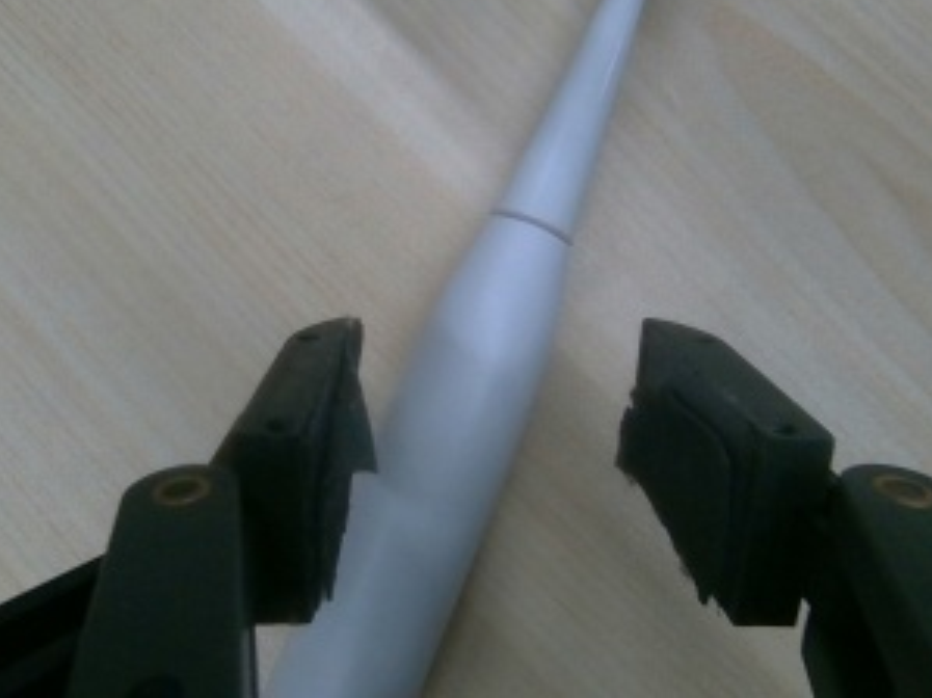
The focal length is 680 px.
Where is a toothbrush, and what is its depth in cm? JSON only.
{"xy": [360, 655], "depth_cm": 12.0}
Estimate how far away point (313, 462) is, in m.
0.071
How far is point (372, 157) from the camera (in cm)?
14.4
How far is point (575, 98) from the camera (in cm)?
14.0
